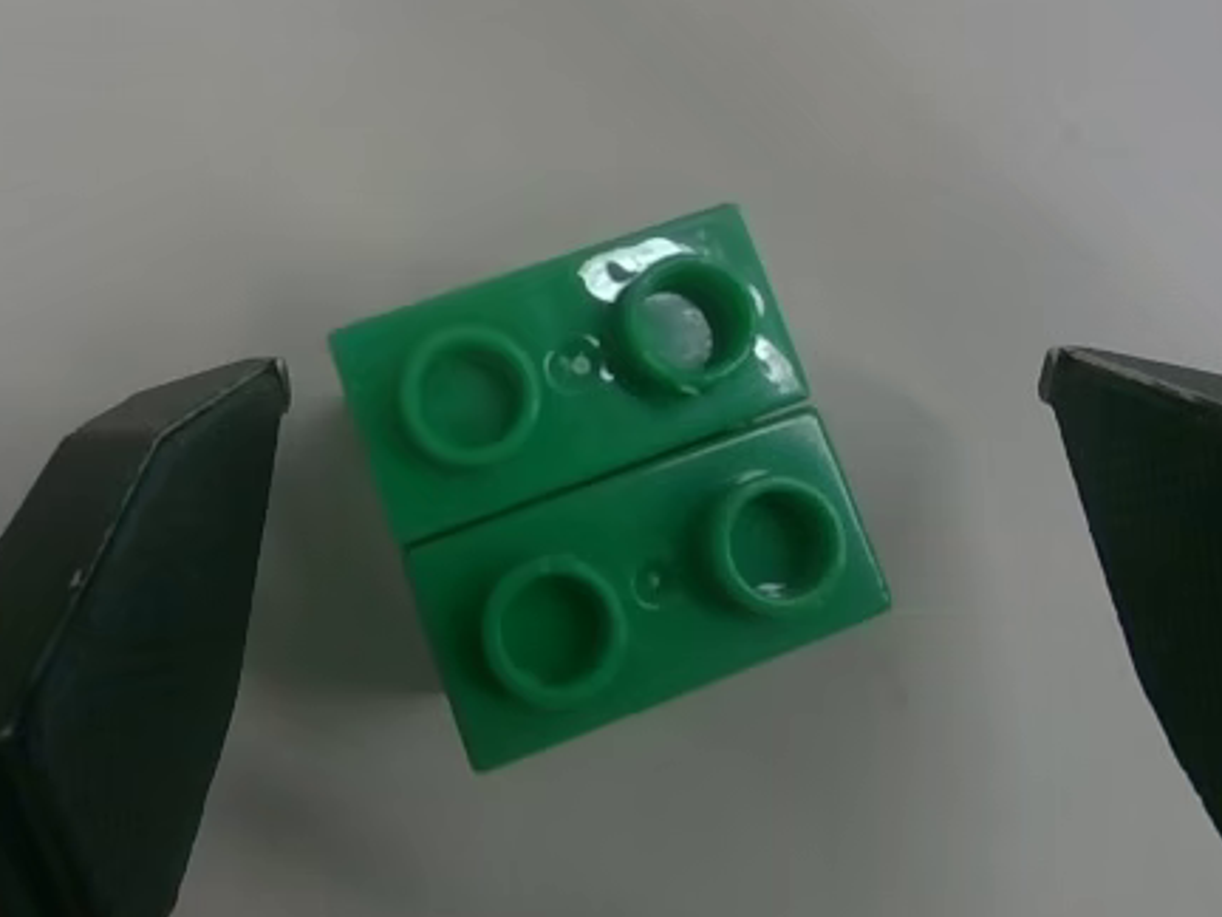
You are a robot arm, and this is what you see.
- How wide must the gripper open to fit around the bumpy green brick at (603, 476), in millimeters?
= 19
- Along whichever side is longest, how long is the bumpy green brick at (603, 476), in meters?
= 0.037
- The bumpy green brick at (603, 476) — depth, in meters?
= 0.095
